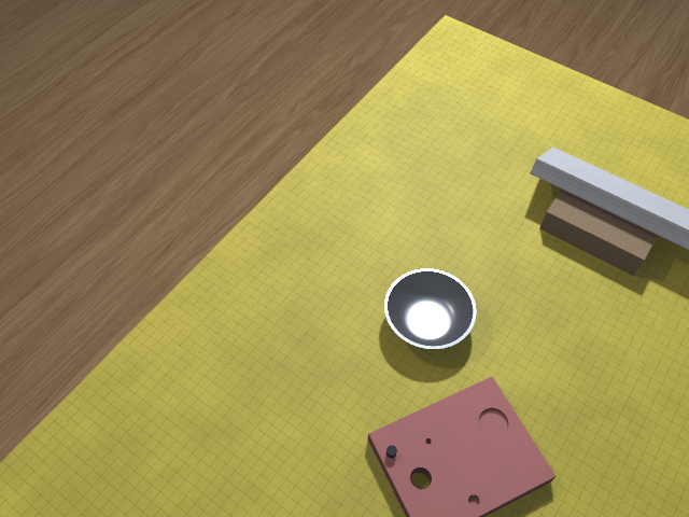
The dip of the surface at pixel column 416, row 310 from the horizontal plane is 0°.
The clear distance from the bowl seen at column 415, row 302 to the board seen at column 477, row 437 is 39 mm.
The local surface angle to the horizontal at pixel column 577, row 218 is 0°.
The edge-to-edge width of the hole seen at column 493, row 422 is 26 mm.
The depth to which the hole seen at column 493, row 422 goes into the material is 3 mm.
